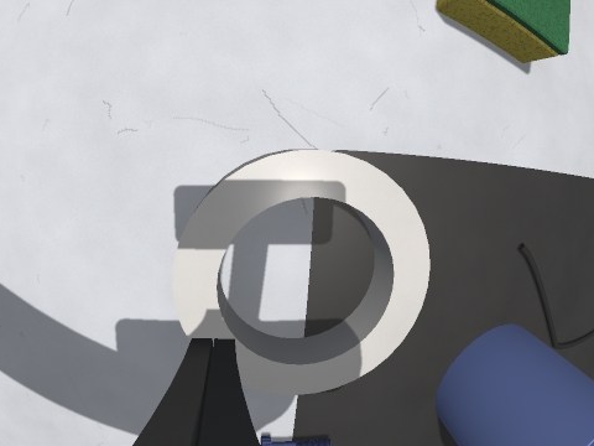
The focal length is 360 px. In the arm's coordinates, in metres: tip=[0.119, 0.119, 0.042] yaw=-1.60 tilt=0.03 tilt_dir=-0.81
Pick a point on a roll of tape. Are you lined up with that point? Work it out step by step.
Roll of tape: at (334, 345)
Where the gripper would land: (221, 277)
Offset right in the image: about 0.054 m
Offset up in the image: about -0.030 m
Image right, in the arm's axes = (cos(yaw), sin(yaw)) = (cos(-1.60), sin(-1.60)) = (-0.029, -1.000)
Image up, in the arm's axes = (-sin(yaw), cos(yaw)) = (1.000, -0.029)
Move = offset right * image right + offset up * image up = 0.054 * (-0.029, -1.000) + (-0.030) * (1.000, -0.029) = (-0.032, -0.053) m
New position = tip + move = (0.119, 0.119) + (-0.032, -0.053) = (0.087, 0.066) m
Length of the move = sqrt((-0.032)^2 + (-0.053)^2) = 0.062 m
Lined up (within 0.02 m)? 0.062 >= 0.02, so no
